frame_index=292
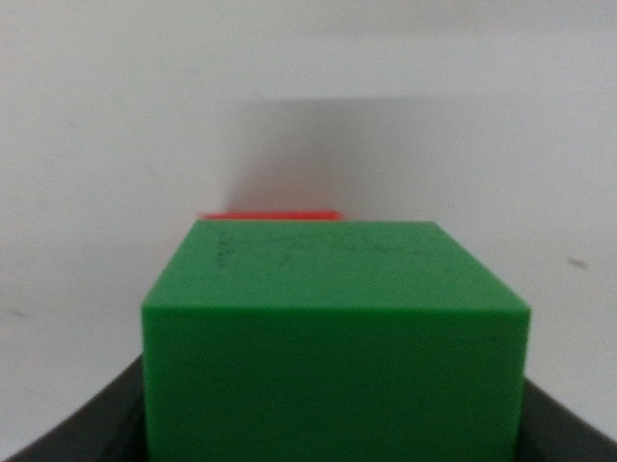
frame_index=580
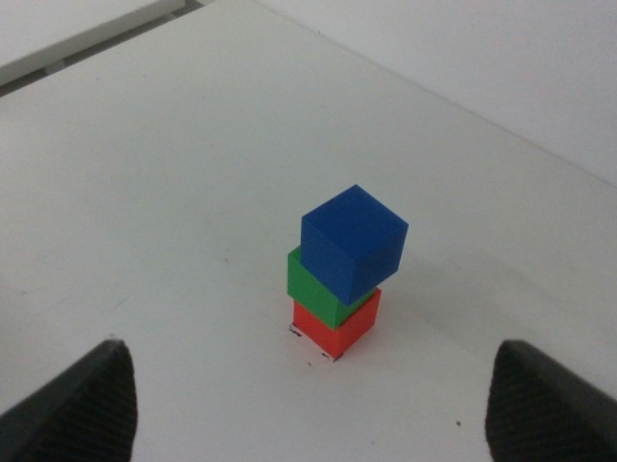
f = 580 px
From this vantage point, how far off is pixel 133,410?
5 inches.
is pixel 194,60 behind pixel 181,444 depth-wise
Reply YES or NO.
YES.
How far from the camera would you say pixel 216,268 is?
21 inches.
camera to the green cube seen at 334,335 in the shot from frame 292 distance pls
3 inches.
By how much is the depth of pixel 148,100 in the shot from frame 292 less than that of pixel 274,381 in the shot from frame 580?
8 inches.
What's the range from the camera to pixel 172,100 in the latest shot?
28 inches.
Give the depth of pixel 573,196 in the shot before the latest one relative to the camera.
10 inches.
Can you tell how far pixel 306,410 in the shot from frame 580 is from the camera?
18 inches.
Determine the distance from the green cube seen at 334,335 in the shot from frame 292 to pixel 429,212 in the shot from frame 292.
7 inches.
